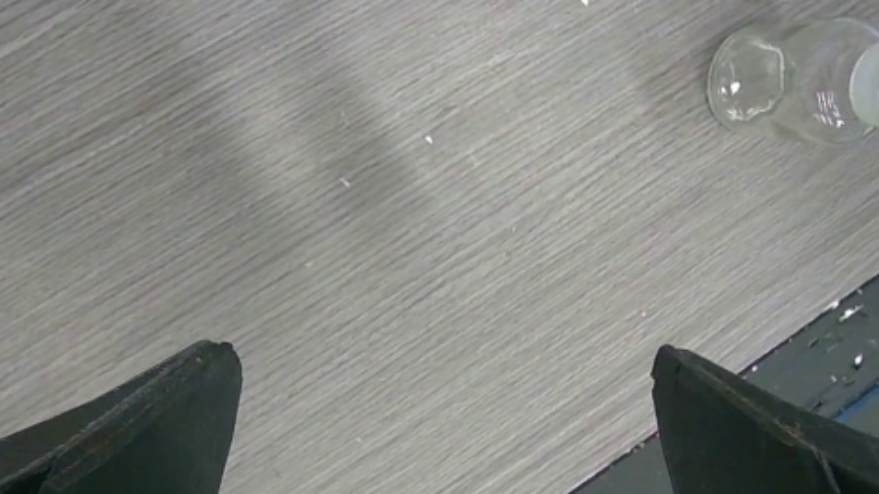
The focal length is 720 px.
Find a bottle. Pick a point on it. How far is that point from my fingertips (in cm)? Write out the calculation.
Where the fingertips would meet: pixel (445, 361), depth ≈ 14.9 cm
Bottle: pixel (832, 81), depth ≈ 24.5 cm
Ahead = object depth − fingertip depth = 24.5 − 14.9 = 9.6 cm
Right of the fingertips ≈ 13.0 cm
Down from the fingertips ≈ -8.4 cm
Total distance = √(ahead² + right² + down²) = √(9.6² + 13.0² + (-8.4)²) = 18.2 cm
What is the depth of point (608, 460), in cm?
33.1
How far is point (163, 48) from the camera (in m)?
0.23
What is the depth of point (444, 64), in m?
0.26
